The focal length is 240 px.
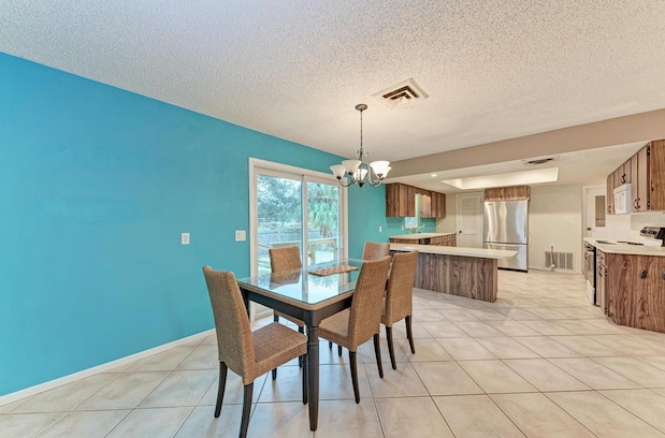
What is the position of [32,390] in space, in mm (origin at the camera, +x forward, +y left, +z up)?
(1712, 2129, -1219)

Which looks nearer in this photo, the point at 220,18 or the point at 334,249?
the point at 220,18

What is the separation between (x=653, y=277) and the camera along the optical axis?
2.53 meters

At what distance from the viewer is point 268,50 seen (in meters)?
1.61

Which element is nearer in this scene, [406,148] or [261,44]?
[261,44]

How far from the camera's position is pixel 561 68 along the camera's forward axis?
1.79 metres

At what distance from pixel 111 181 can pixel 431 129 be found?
329cm

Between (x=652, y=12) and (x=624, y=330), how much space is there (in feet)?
9.79

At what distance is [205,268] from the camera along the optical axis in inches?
57.9

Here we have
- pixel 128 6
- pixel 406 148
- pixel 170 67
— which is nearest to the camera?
pixel 128 6

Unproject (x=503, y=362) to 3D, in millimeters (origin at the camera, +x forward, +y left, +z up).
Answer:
(2058, -1459, -1224)

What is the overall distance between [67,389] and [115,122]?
209cm

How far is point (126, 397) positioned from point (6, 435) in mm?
527

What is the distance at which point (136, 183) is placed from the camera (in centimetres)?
215

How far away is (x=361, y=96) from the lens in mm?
2174

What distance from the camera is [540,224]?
18.3 ft

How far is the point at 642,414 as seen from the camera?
1.47m

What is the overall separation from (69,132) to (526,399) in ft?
12.6

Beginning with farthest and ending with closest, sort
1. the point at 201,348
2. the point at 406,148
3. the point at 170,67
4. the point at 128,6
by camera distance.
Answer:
the point at 406,148 → the point at 201,348 → the point at 170,67 → the point at 128,6

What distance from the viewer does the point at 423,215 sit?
20.2 ft

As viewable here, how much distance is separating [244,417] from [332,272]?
1265 mm

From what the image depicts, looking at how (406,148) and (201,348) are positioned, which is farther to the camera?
(406,148)

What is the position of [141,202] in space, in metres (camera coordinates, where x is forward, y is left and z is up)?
(2.18, 1.72, 0.15)
